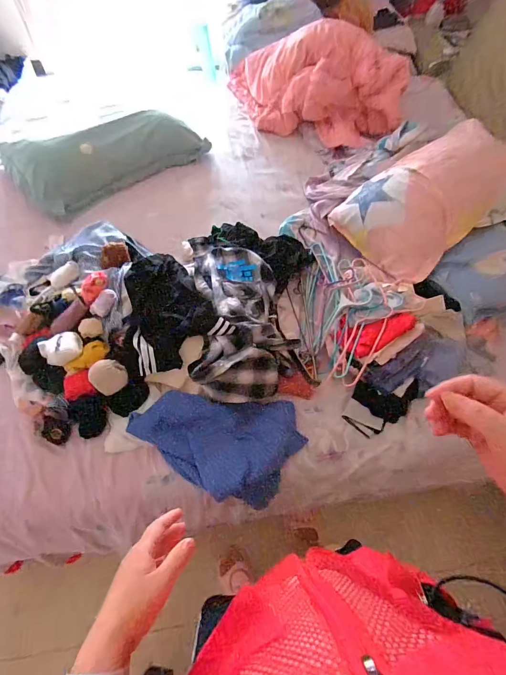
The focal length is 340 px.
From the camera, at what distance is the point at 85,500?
0.83 metres

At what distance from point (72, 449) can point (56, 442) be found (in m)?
0.04

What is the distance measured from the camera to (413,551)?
88.8 centimetres

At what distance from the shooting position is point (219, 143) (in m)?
1.48

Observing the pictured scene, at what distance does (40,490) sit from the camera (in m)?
0.83

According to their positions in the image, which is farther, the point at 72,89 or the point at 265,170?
the point at 72,89

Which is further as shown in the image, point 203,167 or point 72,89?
point 72,89

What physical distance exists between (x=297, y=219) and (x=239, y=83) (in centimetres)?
92.0

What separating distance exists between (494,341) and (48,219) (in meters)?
1.57

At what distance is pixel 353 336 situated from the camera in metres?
0.99

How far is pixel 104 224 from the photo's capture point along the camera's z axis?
3.570 feet

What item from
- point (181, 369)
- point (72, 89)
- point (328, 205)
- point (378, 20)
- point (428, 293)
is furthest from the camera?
point (378, 20)

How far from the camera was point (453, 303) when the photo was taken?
1.01 meters

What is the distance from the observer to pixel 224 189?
1.36 metres

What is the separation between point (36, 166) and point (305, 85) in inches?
43.60

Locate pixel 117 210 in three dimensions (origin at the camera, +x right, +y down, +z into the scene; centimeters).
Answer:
(-49.1, -46.0, 123.2)

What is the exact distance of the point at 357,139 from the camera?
1.58 m

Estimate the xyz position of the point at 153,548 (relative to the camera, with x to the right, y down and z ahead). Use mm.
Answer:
(-119, 252, 408)

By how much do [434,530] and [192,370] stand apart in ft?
2.47

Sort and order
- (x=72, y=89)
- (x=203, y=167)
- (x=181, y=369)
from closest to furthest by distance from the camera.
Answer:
(x=181, y=369)
(x=203, y=167)
(x=72, y=89)

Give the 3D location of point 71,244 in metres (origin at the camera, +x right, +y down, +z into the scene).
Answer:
(-0.556, -0.286, 1.043)

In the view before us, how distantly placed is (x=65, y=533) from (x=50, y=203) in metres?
1.06

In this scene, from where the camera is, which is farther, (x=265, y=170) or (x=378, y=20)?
(x=378, y=20)
